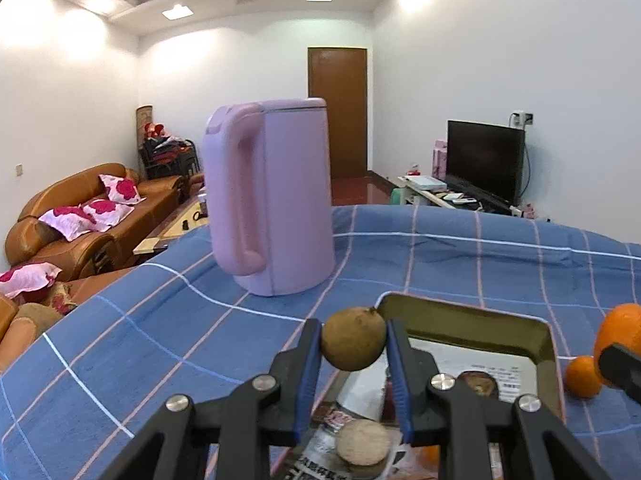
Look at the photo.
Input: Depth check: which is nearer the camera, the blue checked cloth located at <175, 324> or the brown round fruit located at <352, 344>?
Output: The brown round fruit
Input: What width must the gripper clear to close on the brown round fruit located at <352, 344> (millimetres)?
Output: 25 millimetres
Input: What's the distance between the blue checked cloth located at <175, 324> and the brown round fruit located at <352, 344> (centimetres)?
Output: 24.2 centimetres
